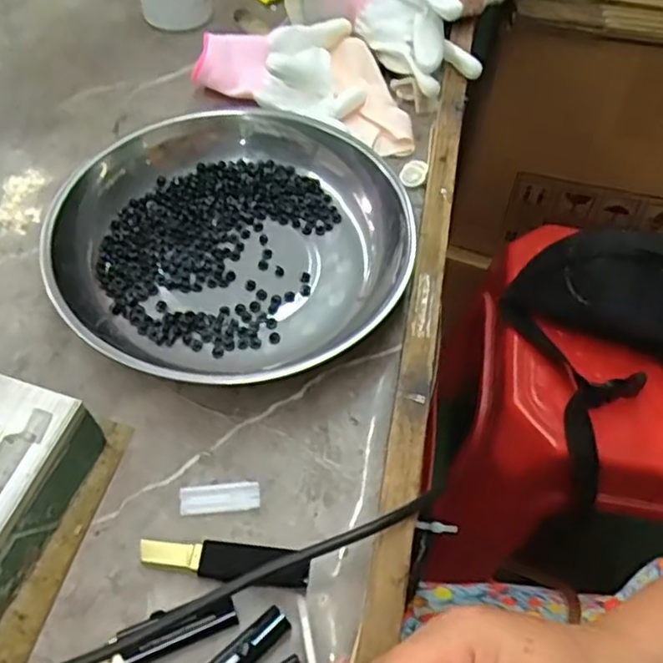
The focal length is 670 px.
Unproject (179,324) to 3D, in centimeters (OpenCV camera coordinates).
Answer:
(-9.5, -0.4, 41.6)

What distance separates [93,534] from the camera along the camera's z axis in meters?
0.342

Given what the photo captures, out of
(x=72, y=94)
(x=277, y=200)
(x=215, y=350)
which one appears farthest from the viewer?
(x=72, y=94)

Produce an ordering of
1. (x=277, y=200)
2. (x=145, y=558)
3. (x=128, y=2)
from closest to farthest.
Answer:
(x=145, y=558) < (x=277, y=200) < (x=128, y=2)

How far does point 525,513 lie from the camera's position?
2.078ft

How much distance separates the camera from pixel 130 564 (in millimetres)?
334

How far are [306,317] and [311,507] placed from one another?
0.126 metres

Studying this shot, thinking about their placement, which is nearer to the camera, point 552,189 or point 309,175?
point 309,175

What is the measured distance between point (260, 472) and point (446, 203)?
223 millimetres

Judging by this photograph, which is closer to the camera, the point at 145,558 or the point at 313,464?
the point at 145,558

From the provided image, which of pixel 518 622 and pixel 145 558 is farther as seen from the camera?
pixel 145 558

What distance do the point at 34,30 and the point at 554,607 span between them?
0.626m

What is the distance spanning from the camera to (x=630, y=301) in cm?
62.4

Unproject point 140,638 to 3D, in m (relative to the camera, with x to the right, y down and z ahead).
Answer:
(-0.086, 0.139, 0.301)

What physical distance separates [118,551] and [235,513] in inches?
2.41

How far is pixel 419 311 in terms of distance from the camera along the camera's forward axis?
0.404 metres

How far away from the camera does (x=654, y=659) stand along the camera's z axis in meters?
0.252

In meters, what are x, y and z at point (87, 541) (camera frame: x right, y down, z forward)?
(-0.125, 0.107, 0.340)

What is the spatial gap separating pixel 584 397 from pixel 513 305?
0.109m

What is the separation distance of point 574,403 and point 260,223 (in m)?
0.326

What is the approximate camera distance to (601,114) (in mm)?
701

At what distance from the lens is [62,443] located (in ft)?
1.070

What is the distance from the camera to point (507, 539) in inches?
25.27
